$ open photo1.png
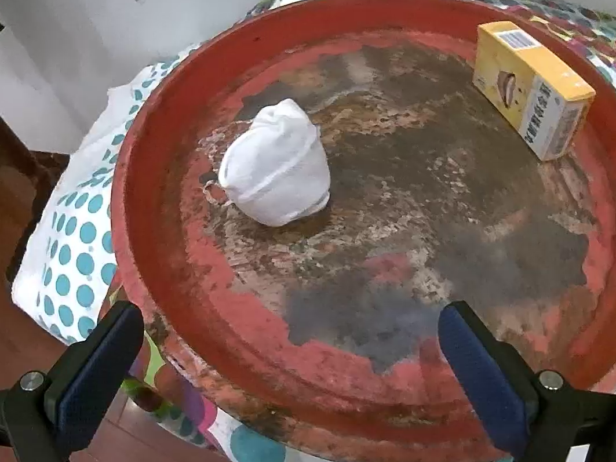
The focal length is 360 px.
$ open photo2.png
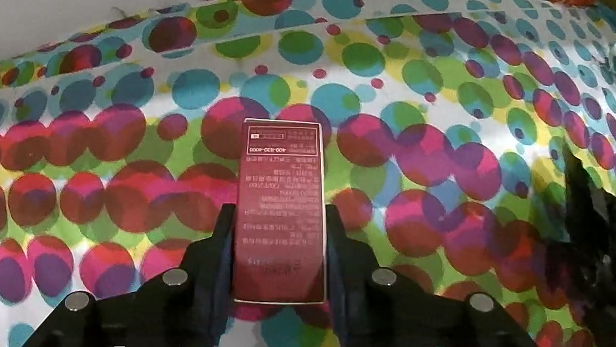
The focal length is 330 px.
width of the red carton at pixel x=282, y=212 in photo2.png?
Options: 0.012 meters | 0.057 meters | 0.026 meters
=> 0.026 meters
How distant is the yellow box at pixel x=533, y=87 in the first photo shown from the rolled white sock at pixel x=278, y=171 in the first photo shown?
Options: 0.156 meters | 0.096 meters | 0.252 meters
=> 0.156 meters
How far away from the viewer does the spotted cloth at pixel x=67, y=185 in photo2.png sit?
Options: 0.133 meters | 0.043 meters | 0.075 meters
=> 0.133 meters
